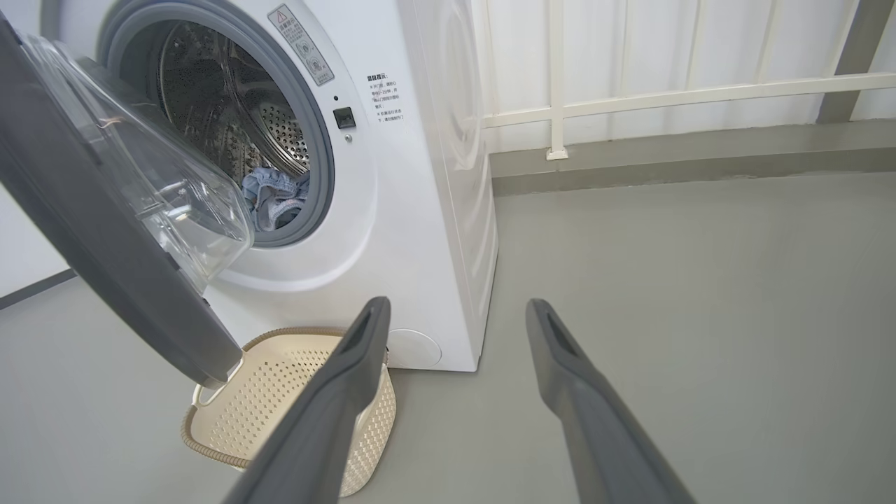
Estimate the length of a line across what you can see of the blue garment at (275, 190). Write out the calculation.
True size ~ 8.6 cm
Opposite edges: (275, 169), (275, 227)
Size in the image = 227 - 169 = 58 px
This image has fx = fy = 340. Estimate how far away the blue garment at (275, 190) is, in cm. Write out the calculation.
Distance = focal length * true size / size in the image = 340 * 8.6 / 58 = 50.4 cm
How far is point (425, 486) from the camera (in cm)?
45.2
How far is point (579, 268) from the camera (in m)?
0.781
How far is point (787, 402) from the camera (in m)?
0.442
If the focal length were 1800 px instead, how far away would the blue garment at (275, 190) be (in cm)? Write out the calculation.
Distance = focal length * true size / size in the image = 1800 * 8.6 / 58 = 266.9 cm
